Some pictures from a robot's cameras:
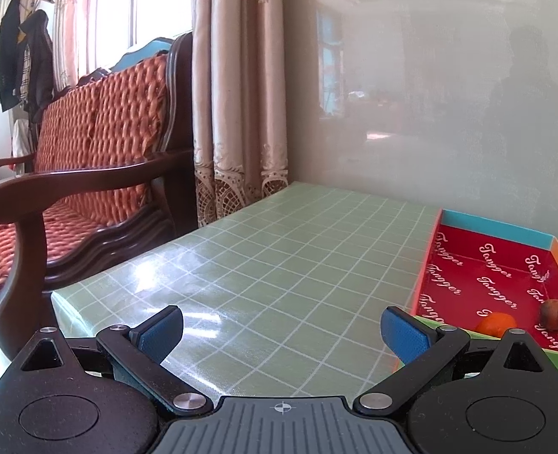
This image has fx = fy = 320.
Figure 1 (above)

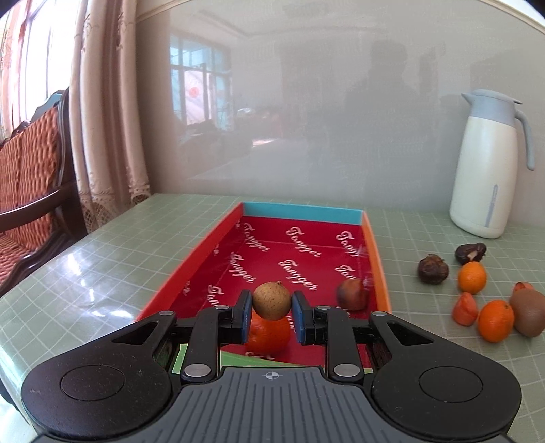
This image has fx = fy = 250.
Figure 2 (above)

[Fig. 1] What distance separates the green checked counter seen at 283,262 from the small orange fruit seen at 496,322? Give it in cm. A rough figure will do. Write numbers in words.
twenty-three centimetres

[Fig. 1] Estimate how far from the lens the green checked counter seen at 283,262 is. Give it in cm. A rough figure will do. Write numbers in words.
thirty-five centimetres

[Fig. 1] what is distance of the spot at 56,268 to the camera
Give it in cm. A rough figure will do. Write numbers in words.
fifty-two centimetres

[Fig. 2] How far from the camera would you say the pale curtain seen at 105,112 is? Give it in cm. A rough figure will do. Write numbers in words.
forty-seven centimetres

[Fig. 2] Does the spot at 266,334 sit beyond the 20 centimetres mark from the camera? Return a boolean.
false

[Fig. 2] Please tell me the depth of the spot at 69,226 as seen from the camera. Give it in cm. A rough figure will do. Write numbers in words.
fifty-six centimetres

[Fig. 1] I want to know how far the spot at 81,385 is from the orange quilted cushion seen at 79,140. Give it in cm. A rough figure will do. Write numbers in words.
one hundred twenty-four centimetres

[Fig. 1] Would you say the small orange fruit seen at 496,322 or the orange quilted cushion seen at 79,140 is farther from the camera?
the orange quilted cushion

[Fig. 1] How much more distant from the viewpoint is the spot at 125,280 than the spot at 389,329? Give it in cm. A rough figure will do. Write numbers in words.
nineteen centimetres

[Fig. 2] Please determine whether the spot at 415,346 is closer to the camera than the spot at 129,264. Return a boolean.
true

